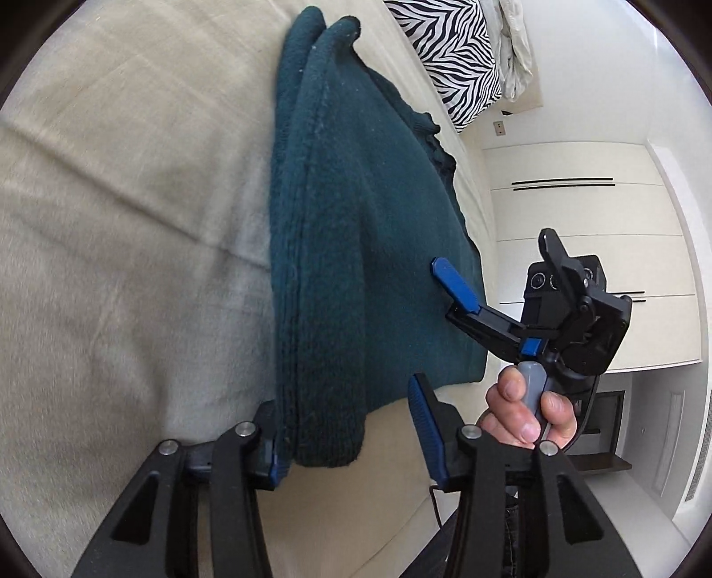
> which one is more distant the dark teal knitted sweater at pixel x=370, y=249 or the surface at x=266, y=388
dark teal knitted sweater at pixel x=370, y=249
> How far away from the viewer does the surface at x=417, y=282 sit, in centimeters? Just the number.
20.0
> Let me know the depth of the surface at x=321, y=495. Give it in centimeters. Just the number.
12.4
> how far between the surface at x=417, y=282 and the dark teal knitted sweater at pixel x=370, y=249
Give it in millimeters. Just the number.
66
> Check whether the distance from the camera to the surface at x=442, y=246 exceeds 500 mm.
No
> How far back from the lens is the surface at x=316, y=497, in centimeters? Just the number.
12.1
